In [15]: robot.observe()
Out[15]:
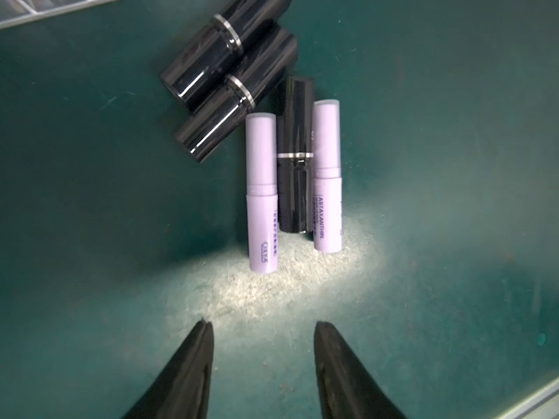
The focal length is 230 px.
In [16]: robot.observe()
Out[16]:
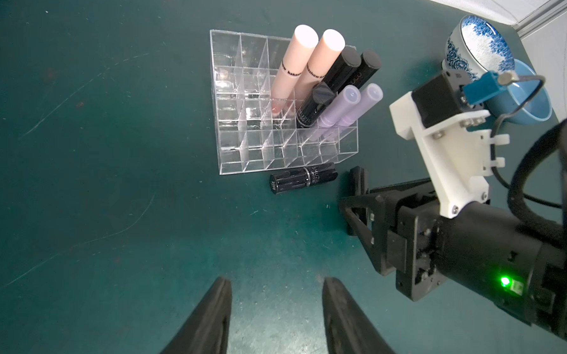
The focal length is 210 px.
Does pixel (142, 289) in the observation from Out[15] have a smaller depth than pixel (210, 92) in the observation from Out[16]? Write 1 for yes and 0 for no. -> 1
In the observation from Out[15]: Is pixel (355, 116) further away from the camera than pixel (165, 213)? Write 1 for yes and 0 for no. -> 1
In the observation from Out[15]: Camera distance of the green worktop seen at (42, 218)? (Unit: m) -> approximately 0.109 meters
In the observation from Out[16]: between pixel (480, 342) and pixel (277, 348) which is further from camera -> pixel (480, 342)
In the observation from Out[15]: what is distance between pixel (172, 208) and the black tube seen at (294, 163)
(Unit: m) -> approximately 0.071 meters
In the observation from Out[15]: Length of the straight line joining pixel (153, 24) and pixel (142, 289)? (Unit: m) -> approximately 0.130 meters
